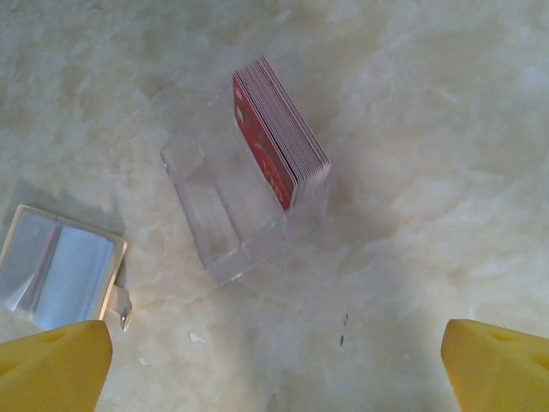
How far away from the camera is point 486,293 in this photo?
0.657 feet

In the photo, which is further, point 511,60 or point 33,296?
point 33,296

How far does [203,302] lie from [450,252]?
18.1cm

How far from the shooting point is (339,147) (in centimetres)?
25.4

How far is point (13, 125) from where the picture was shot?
0.410 metres

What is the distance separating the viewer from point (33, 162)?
1.248 feet

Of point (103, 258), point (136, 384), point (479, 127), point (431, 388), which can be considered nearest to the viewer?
point (431, 388)

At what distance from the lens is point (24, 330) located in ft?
1.076

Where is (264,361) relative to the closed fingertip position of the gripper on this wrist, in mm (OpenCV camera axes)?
(-8, 72, 145)

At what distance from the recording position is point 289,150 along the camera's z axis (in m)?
0.178

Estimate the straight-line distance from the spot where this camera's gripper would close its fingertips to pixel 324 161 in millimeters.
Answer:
101

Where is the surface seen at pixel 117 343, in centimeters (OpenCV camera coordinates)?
(-13.5, 11.5, 28.6)

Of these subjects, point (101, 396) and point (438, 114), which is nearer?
point (438, 114)

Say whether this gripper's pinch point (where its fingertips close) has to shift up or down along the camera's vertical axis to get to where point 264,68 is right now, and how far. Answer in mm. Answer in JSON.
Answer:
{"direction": "up", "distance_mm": 119}

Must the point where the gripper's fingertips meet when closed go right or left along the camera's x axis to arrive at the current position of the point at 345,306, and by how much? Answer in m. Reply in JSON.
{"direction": "right", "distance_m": 0.047}

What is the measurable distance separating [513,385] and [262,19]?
32.5 cm

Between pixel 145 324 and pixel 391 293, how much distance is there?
0.650ft

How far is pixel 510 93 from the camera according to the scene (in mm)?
220

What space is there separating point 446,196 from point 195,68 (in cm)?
25.1

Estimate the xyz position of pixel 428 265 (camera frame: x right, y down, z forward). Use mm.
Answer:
(98, 36, 215)

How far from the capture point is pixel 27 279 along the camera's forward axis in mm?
335

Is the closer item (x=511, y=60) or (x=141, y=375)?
(x=511, y=60)

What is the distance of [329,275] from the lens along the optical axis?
0.773 feet

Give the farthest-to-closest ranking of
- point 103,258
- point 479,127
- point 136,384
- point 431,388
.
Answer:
point 103,258 > point 136,384 > point 479,127 > point 431,388

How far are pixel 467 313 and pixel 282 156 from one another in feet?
0.478

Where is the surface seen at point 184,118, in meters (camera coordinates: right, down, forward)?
(-0.085, -0.085, 0.315)

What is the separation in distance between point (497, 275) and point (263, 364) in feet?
0.533
